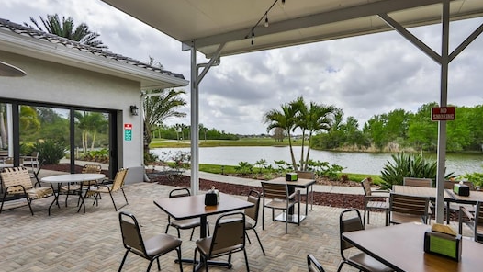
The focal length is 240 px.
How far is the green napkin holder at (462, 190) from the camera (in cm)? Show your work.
Edges: (453, 189), (470, 189)
Actual size ≈ 23.9 cm
Size in the image = 470 − 453 = 17 px
Distance from the camera = focal length × actual size / size in the image = 240 × 23.9 / 17 = 337.4 cm
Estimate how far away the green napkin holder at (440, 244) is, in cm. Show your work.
Edges: (423, 242), (461, 249)
Actual size ≈ 25.0 cm
Size in the image = √((461 − 423)² + (249 − 242)²) = 39 px
Distance from the camera = focal length × actual size / size in the image = 240 × 25.0 / 39 = 153.8 cm
